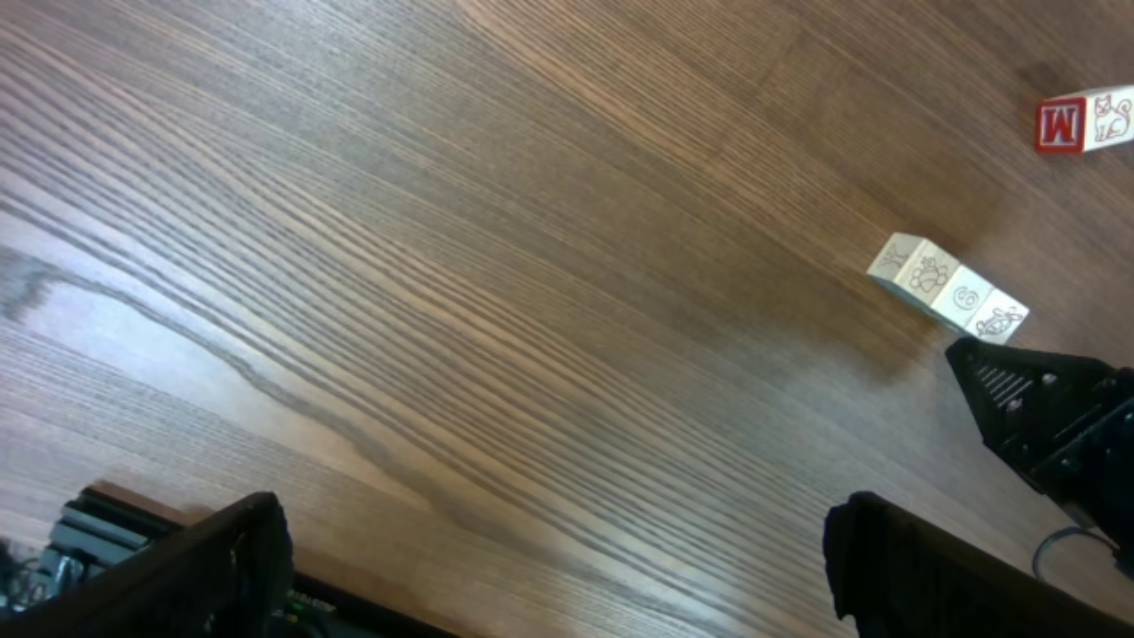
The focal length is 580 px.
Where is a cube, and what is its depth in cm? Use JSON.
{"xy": [1081, 117], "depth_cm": 31.9}
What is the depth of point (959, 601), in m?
0.069
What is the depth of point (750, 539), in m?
0.406
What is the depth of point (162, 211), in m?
0.312
